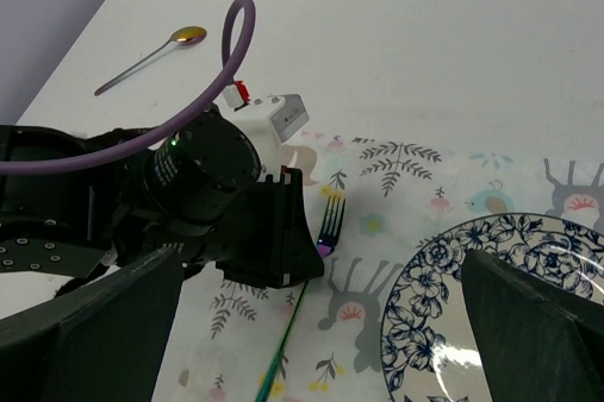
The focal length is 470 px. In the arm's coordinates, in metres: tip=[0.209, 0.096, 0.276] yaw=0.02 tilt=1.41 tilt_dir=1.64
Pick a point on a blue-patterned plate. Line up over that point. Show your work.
Blue-patterned plate: pixel (430, 356)
Spot straight below the gripper: (434, 387)
Gap right in the picture ≈ 0.000 m
Gap up in the picture ≈ 0.023 m
Picture right, in the arm's axes = (cos(yaw), sin(yaw)) = (cos(0.02), sin(0.02)) = (1.000, 0.020)
Picture up, in the arm's axes = (-sin(yaw), cos(yaw)) = (-0.020, 1.000)
Move = gap right · picture right + gap up · picture up = 0.000 · (1.000, 0.020) + 0.023 · (-0.020, 1.000) = (0.000, 0.023) m
Goal = tip + move = (0.209, 0.096) + (0.000, 0.023) = (0.209, 0.119) m
Distance to move = √(0.000² + 0.023²) = 0.023 m
Lined up already (within 0.02 m)? 0.023 ≥ 0.02, so no
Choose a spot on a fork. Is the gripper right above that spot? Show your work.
Fork: pixel (329, 233)
Spot straight below the gripper: (434, 387)
Gap right in the picture ≈ -0.086 m
Gap up in the picture ≈ 0.150 m
Picture right, in the arm's axes = (cos(yaw), sin(yaw)) = (cos(0.02), sin(0.02)) = (1.000, 0.020)
Picture up, in the arm's axes = (-sin(yaw), cos(yaw)) = (-0.020, 1.000)
Move = gap right · picture right + gap up · picture up = -0.086 · (1.000, 0.020) + 0.150 · (-0.020, 1.000) = (-0.089, 0.148) m
Goal = tip + move = (0.209, 0.096) + (-0.089, 0.148) = (0.120, 0.244) m
Distance to move = √((-0.089)² + 0.148²) = 0.173 m
Lined up (within 0.02 m)? 0.173 ≥ 0.02, so no
